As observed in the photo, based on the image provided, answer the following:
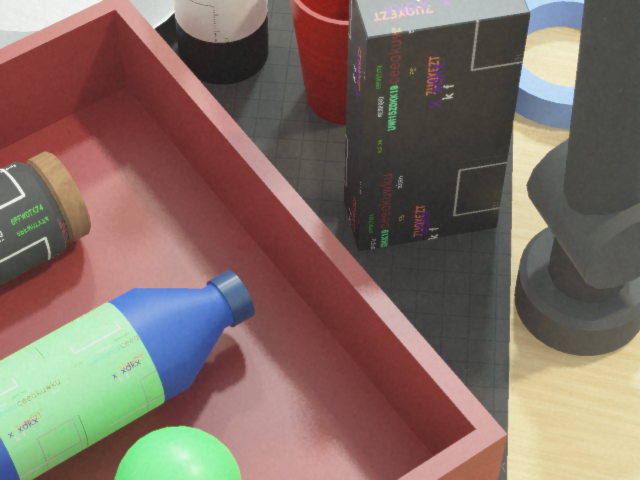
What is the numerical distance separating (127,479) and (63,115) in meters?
0.30

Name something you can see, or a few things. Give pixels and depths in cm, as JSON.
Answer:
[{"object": "jar", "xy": [38, 213], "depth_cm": 90.7}]

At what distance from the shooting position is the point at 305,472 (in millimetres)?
869

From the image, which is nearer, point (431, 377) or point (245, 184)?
point (431, 377)

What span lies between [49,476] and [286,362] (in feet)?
0.49

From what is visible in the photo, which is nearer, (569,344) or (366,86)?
(366,86)

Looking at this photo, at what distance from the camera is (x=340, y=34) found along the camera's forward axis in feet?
3.07

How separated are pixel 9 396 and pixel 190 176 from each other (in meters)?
0.22

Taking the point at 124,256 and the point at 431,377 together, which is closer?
the point at 431,377

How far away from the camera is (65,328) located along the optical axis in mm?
856

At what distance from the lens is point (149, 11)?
3.457 feet

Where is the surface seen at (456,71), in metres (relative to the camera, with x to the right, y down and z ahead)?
(0.073, -0.090, 0.844)

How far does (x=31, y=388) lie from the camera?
0.83 meters

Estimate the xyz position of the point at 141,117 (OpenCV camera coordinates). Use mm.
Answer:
(-115, -79, 1018)

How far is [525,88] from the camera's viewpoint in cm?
100.6

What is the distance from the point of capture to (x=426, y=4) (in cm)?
82.2

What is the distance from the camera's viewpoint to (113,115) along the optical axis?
101.9 centimetres

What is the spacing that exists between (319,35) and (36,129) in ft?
0.65
